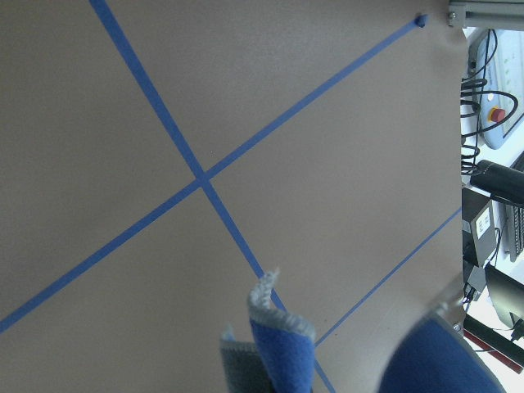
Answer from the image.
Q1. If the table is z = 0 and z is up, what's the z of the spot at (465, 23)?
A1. ~3 cm

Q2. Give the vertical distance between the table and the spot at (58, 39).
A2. ~0 cm

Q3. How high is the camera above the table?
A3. ~32 cm

